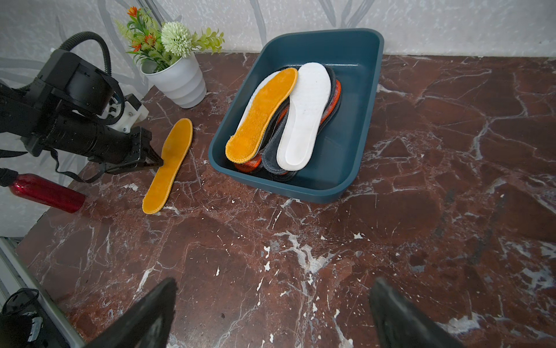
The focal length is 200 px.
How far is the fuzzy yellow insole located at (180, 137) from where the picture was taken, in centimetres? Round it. Close to 48 cm.
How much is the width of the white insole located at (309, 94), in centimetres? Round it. I'd estimate 6 cm.
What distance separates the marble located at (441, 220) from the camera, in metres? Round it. Close to 0.27 m.
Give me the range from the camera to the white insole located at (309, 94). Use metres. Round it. 0.37 m.
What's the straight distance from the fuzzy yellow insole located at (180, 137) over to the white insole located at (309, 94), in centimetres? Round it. ~32 cm
